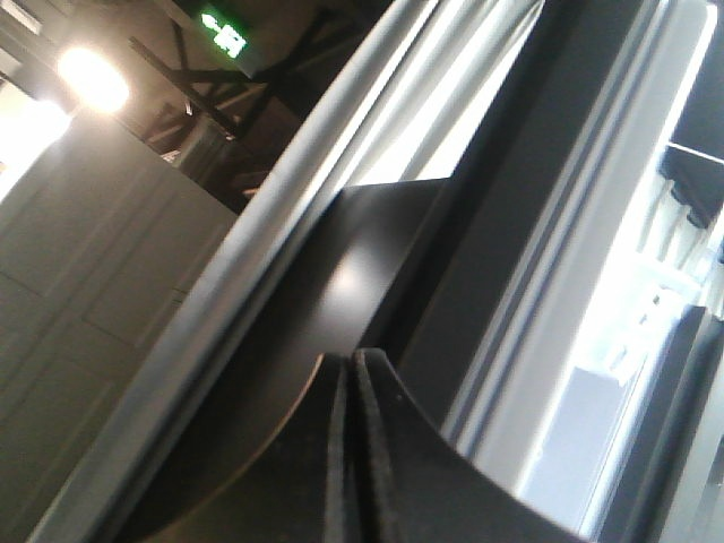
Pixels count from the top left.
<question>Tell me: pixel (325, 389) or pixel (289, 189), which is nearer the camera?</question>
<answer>pixel (325, 389)</answer>
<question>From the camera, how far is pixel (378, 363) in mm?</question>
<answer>108 mm</answer>
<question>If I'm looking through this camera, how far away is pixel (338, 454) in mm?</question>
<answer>78 mm</answer>
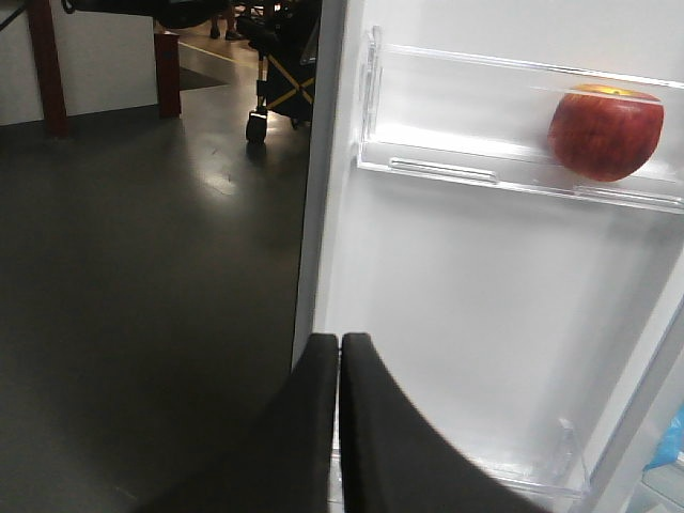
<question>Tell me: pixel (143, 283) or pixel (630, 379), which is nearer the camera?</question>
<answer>pixel (630, 379)</answer>
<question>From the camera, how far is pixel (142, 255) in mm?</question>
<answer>2266 mm</answer>
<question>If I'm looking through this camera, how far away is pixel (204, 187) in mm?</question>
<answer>2911 mm</answer>
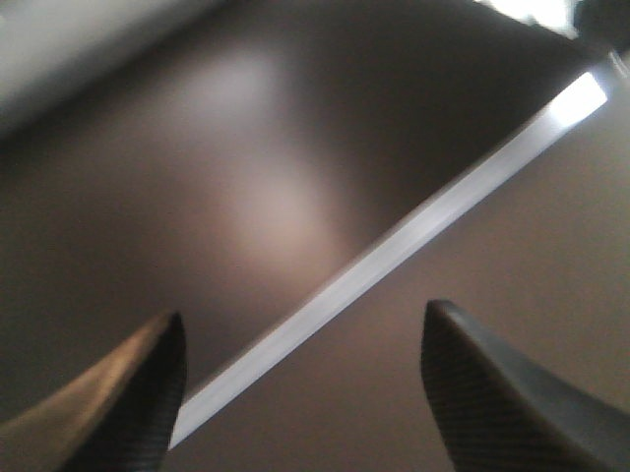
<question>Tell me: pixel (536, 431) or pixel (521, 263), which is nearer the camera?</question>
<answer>pixel (536, 431)</answer>
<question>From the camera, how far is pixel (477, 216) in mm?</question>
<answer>553 mm</answer>
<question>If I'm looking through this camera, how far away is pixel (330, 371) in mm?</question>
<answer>509 mm</answer>
